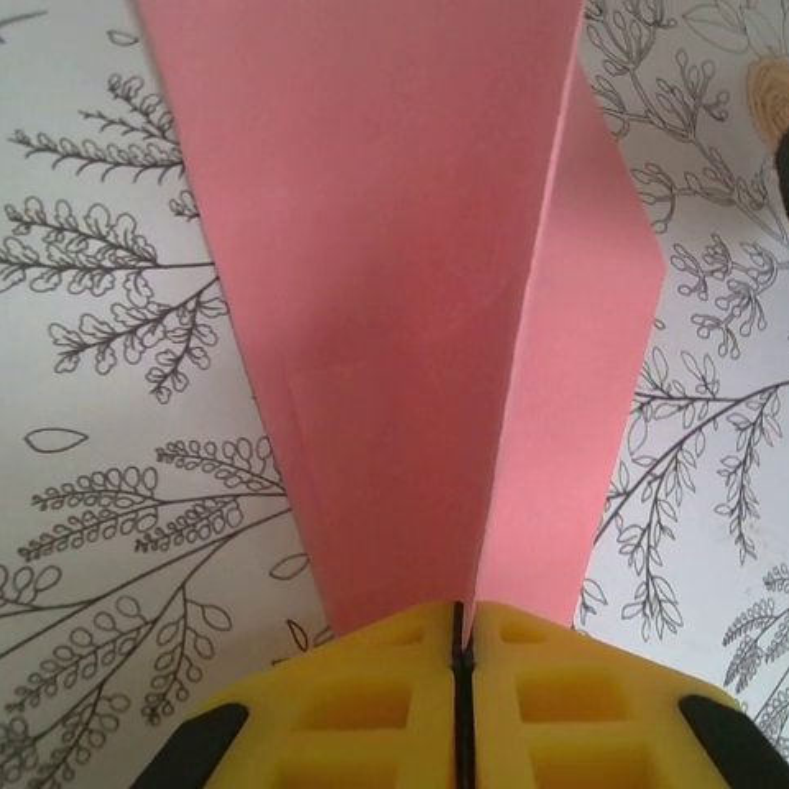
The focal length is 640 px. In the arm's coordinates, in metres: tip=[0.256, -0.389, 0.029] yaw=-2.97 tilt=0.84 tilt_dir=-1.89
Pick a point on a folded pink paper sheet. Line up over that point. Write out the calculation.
Folded pink paper sheet: pixel (413, 296)
Where the gripper would land: (427, 623)
Offset right in the image ≈ -0.005 m
Offset up in the image ≈ 0.055 m
Image right, in the arm's axes = (cos(yaw), sin(yaw)) = (cos(-2.97), sin(-2.97)) = (-0.985, -0.171)
Image up, in the arm's axes = (-sin(yaw), cos(yaw)) = (0.171, -0.985)
Move = offset right · image right + offset up · image up = -0.005 · (-0.985, -0.171) + 0.055 · (0.171, -0.985) = (0.014, -0.053) m
Goal = tip + move = (0.256, -0.389) + (0.014, -0.053) = (0.270, -0.442) m
Distance to move = √(0.014² + (-0.053)²) = 0.055 m
Lined up already (within 0.02 m)? 0.055 ≥ 0.02, so no
